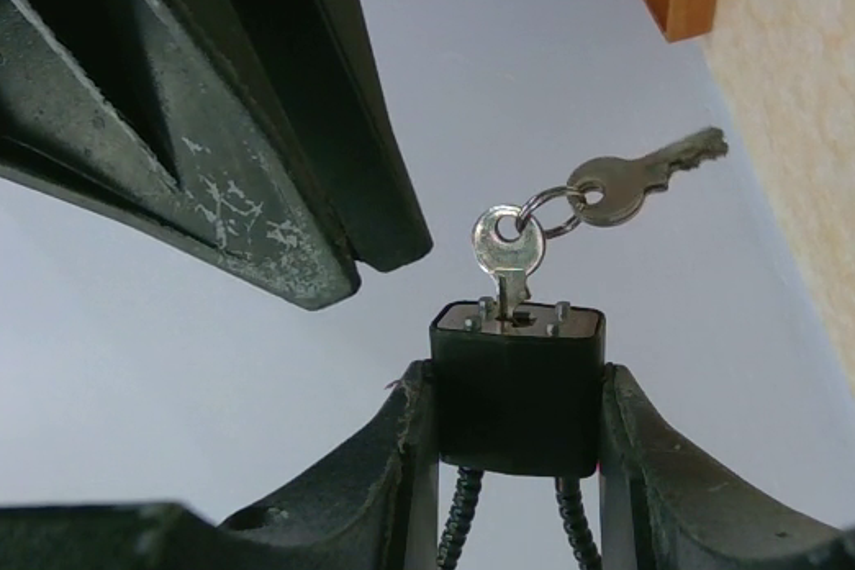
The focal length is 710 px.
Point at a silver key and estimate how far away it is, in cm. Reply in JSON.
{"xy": [506, 259], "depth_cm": 13.6}
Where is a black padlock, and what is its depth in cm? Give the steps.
Position in the image: (516, 367)
Opposite edges: (511, 473), (518, 308)
Size in pixels = √((518 - 511)² + (473 - 308)²) = 165 px
Real size ≈ 3.3 cm
Distance = focal length × real size / size in pixels = 710 × 3.3 / 165 = 14.2 cm
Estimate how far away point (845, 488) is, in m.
0.680
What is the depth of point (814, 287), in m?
0.676
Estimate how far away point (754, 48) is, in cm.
64.8
